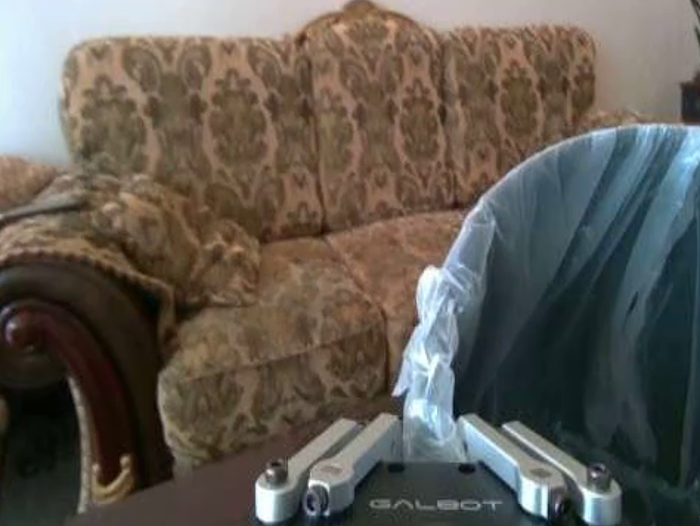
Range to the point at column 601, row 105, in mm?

I'd say 2432mm.

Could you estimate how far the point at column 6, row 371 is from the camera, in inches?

The point at column 6, row 371 sits about 40.1in away.

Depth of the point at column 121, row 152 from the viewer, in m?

Around 1.511m.

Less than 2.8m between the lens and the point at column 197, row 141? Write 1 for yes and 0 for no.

1

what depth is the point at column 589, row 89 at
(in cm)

Depth: 200.1cm.

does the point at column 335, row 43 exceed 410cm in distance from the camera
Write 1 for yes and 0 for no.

0

